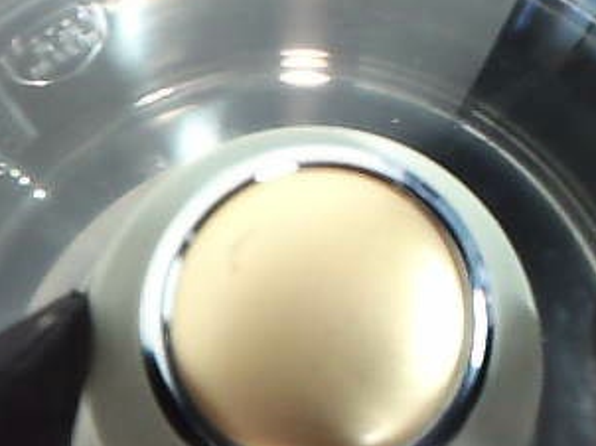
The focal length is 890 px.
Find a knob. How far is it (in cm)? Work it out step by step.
Location: (322, 322)
Edge pixels: (168, 321), (472, 321)
Apparent span = 472 − 168 = 304 px
Physical span ≈ 3.9 cm
Distance = focal length × physical span / apparent span = 890 × 3.9 / 304 = 11.4 cm
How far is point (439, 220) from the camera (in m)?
0.121
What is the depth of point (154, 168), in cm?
22.7
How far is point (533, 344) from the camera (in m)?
0.135
